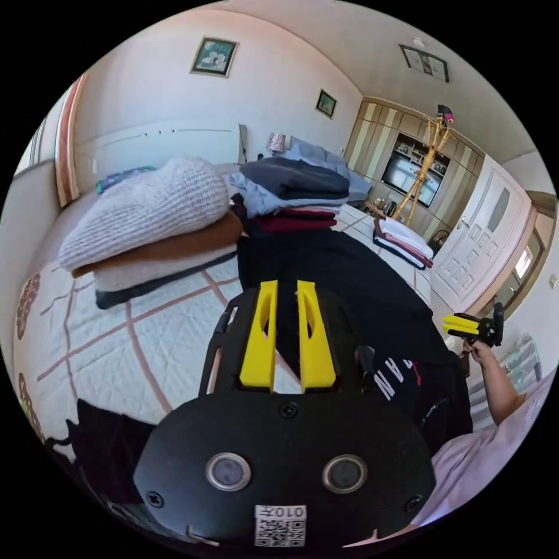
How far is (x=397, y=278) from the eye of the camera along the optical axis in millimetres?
458

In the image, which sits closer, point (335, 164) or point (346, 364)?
point (346, 364)

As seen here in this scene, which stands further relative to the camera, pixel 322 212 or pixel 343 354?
pixel 322 212

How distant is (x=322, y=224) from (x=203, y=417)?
58.4 cm

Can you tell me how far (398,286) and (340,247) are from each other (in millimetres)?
225

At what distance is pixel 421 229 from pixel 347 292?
141.43 inches

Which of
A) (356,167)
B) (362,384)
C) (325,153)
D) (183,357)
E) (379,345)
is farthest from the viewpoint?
(356,167)

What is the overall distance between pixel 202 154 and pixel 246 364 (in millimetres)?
1978

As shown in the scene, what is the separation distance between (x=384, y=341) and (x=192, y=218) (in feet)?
1.446

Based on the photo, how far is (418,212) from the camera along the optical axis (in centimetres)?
235.4

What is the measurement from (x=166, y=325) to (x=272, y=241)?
0.322 metres

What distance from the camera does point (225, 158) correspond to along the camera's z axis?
4.695ft

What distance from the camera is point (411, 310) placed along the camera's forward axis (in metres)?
0.374

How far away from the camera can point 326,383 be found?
0.060m

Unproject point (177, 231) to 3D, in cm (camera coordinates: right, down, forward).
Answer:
(-17.9, -9.4, 24.1)

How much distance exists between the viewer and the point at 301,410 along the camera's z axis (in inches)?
1.83

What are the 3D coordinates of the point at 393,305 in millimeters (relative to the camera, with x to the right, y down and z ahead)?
(298, 52, 372)

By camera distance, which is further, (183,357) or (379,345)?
(379,345)

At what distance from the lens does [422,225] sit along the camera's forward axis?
7.893 feet

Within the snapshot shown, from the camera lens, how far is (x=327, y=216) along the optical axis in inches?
20.81

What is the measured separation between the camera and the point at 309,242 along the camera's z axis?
47.5cm

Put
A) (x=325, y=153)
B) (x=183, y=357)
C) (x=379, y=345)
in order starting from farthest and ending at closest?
(x=325, y=153)
(x=379, y=345)
(x=183, y=357)

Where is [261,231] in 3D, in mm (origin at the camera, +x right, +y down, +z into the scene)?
(-56, -157, 455)
